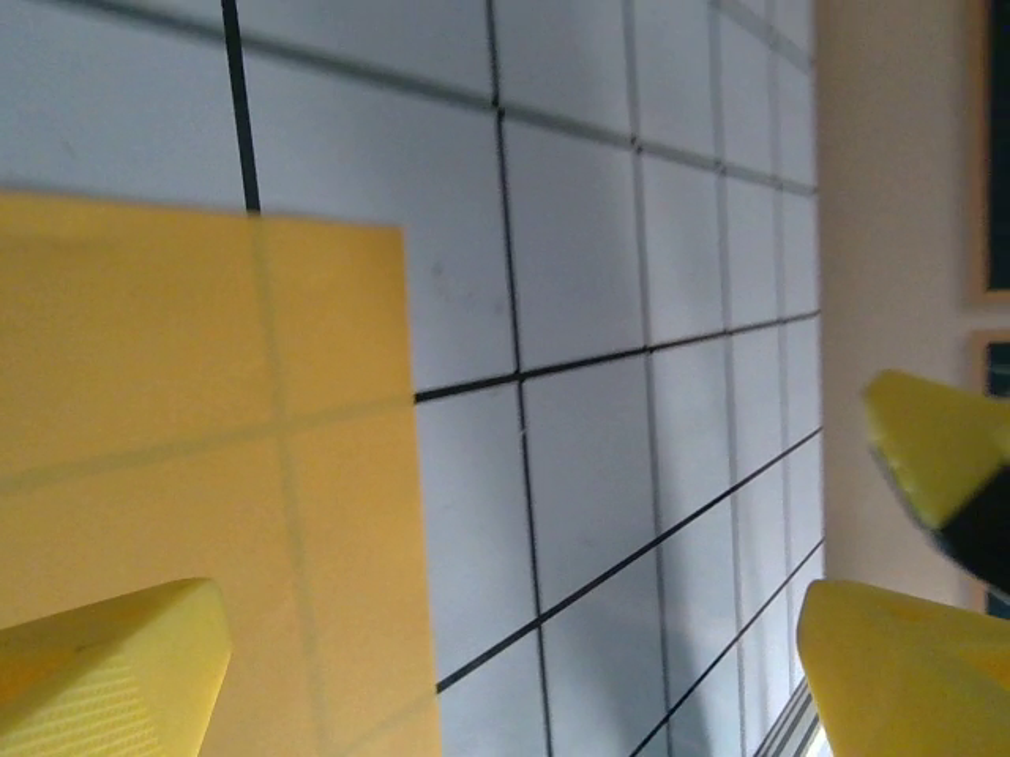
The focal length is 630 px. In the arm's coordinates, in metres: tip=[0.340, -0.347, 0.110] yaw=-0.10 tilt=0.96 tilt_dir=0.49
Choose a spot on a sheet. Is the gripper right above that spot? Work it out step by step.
Sheet: pixel (190, 442)
Going straight down, the gripper lands at: (217, 522)
Offset right in the picture ≈ -0.007 m
Offset up in the picture ≈ 0.020 m
Picture right, in the arm's axes = (cos(yaw), sin(yaw)) = (cos(-0.10), sin(-0.10)) = (0.995, -0.100)
Picture up, in the arm's axes = (-sin(yaw), cos(yaw)) = (0.100, 0.995)
Move = offset right · picture right + offset up · picture up = -0.007 · (0.995, -0.100) + 0.020 · (0.100, 0.995) = (-0.005, 0.021) m
Goal = tip + move = (0.340, -0.347) + (-0.005, 0.021) = (0.335, -0.326) m
Length of the move = √((-0.005)² + 0.021²) = 0.022 m
Lined up (within 0.02 m)? 0.022 ≥ 0.02, so no
